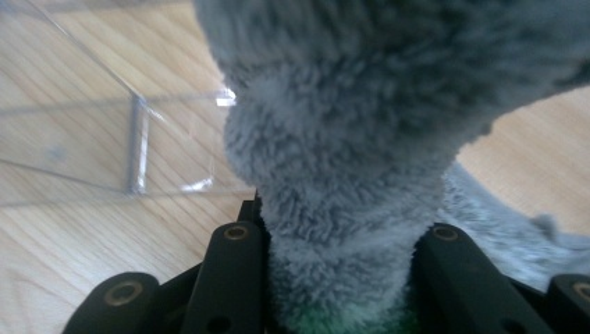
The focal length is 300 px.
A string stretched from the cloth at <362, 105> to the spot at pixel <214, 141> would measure 10 centimeters.
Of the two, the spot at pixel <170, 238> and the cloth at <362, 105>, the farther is the spot at pixel <170, 238>.
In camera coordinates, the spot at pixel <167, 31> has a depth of 15 centimeters.
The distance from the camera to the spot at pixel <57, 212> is 13 centimeters.
